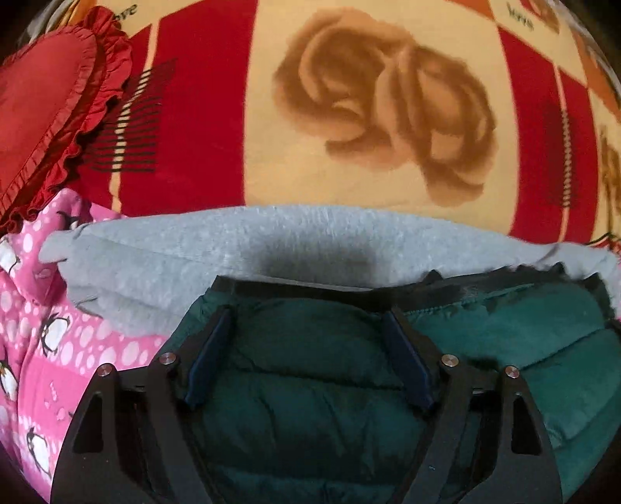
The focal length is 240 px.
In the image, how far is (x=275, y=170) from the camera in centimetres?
17.3

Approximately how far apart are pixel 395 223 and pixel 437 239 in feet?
0.12

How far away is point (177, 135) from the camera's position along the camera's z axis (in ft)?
0.53

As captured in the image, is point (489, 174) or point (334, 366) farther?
point (489, 174)

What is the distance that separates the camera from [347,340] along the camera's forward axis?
10.8 cm

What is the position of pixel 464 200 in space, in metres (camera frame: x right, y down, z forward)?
(0.140, -0.048, 0.177)

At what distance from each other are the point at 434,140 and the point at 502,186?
0.296 feet

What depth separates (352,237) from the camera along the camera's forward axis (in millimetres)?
162

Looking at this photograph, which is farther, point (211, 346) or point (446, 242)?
point (446, 242)

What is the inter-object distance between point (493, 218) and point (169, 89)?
1.087 feet

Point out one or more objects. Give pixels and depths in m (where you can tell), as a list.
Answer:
- red frilled heart cushion [43,97]
- pink penguin-print cloth [43,348]
- grey sweatshirt [240,248]: 0.146 m
- dark green quilted jacket [503,342]

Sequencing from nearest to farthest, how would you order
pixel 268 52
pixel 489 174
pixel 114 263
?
pixel 114 263
pixel 268 52
pixel 489 174

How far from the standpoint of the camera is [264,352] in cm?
10.3

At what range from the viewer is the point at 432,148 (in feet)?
0.54

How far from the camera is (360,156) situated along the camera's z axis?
16.9 centimetres

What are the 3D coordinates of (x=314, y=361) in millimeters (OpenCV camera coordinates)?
(3, 47, 98)

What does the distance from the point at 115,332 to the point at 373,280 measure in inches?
8.17

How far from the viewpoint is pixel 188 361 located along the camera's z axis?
0.07m
